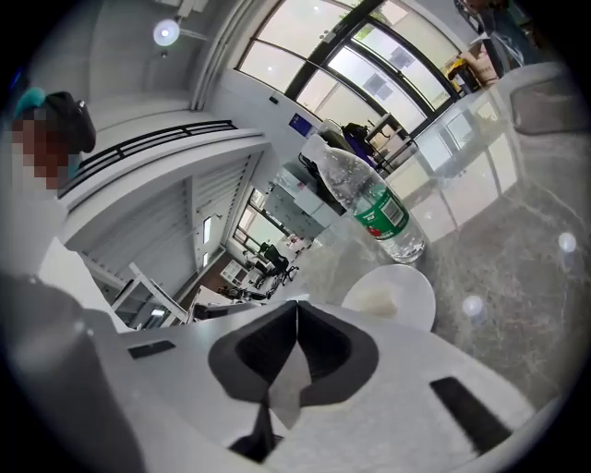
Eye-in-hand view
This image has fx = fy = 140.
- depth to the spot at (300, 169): 325.7 cm.
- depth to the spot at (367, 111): 219.3 cm.
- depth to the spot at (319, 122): 248.1 cm.
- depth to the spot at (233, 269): 480.1 cm.
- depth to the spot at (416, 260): 17.8 cm.
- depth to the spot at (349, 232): 45.6 cm.
